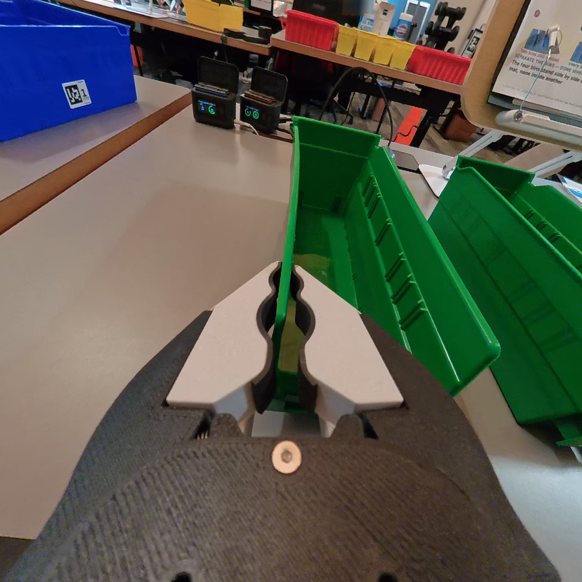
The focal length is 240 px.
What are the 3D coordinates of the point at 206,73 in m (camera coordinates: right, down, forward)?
(-0.160, -0.412, 0.462)

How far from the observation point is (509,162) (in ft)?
7.255

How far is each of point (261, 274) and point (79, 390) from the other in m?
0.148

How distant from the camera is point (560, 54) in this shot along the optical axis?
0.313 meters

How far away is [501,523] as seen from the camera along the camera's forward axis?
4.5 cm

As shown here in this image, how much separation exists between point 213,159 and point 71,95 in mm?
215

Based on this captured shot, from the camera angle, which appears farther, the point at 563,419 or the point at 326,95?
the point at 326,95

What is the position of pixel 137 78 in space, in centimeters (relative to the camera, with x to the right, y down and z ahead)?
(-35.3, -48.8, 56.1)

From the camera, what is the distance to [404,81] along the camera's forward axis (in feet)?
4.837

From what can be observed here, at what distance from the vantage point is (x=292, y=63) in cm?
147.4

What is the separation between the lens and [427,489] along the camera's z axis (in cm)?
4.6

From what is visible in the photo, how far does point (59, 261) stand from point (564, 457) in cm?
44.4

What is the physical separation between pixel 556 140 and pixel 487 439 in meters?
0.444

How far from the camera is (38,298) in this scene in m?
0.192

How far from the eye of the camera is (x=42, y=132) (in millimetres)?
336

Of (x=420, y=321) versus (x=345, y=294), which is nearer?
(x=420, y=321)

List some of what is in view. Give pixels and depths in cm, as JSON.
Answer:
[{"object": "blue bin", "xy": [63, 63], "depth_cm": 33.3}, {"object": "grey table", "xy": [126, 252], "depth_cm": 23.8}]

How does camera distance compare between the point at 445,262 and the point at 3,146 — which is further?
the point at 3,146
